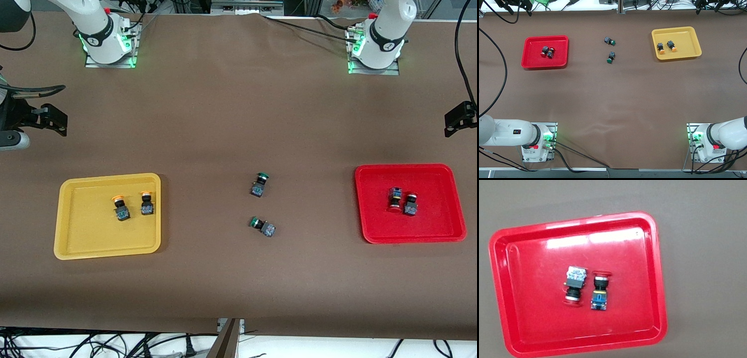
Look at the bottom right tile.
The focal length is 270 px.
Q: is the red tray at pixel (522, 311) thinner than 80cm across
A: yes
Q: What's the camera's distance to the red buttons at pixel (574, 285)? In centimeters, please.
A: about 53.7cm
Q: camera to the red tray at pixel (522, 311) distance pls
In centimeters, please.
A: about 57.5cm
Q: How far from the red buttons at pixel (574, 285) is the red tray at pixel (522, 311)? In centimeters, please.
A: about 13.2cm
